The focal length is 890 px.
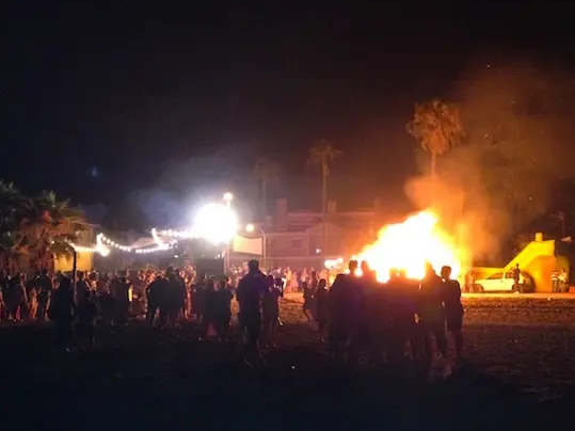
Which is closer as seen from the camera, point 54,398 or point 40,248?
point 54,398

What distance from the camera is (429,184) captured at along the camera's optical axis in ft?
188

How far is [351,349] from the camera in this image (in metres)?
14.7

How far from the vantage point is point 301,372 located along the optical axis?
47.4 ft

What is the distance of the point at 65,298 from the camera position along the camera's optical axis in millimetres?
16603

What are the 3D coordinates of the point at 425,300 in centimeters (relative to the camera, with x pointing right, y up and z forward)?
(214, -132, 1385)

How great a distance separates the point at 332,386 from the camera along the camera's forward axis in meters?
12.8

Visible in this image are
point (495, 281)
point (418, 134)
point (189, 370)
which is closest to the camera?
point (189, 370)

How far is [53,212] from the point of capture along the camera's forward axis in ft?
117

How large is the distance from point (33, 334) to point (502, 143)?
35618 mm

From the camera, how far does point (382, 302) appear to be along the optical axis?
48.8ft

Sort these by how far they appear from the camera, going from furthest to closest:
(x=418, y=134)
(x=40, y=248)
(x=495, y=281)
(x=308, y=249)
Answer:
(x=308, y=249)
(x=418, y=134)
(x=495, y=281)
(x=40, y=248)

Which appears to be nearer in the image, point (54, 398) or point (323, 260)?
point (54, 398)

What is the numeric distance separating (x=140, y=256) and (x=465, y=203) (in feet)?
73.2

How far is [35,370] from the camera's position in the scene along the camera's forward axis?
1529 centimetres

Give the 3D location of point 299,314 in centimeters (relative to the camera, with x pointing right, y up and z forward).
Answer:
(43, -359, 3230)

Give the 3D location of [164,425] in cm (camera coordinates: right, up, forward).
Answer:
(-139, -237, 1001)

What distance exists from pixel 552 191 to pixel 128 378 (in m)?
45.2

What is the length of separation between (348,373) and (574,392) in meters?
3.73

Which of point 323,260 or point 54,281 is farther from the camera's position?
point 323,260

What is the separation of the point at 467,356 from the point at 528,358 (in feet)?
3.66

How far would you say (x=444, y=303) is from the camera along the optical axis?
13955 millimetres

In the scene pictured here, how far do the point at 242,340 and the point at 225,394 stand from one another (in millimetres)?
5433
